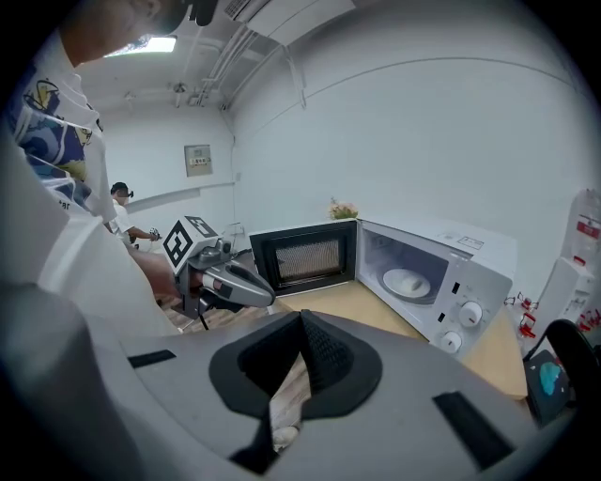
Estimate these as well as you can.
Input: The spot at pixel x=245, y=178 or the spot at pixel x=402, y=332, farther from camera?
Output: the spot at pixel x=245, y=178
Input: Ranking the spot near x=411, y=279 and the spot at pixel x=183, y=182 by distance from the camera, which comes out farther?
Output: the spot at pixel x=183, y=182
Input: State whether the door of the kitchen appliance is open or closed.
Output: Wide open
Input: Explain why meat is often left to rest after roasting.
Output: Resting helps the meat hold on to its juices when it is cut.
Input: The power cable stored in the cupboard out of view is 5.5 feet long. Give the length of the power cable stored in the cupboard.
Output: The power cable is 5.5 feet long.
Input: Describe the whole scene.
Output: A white microwave stands open on a light wooden surface in a room with pale walls, with a white plate inside it and some flowers near its top. On the left, someone in a white patterned top has a hand-held device with a black-and-white marker cube on it. Another person wearing a dark cap is in the background.
Input: What's the length of the vector from the spot at pixel x=391, y=199 to the spot near x=411, y=279?
Output: ~0.83 meters
Input: Camera distance of the spot at pixel x=391, y=199?
Output: ~0.98 meters
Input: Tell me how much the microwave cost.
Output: I can't tell what the microwave cost from the photo.
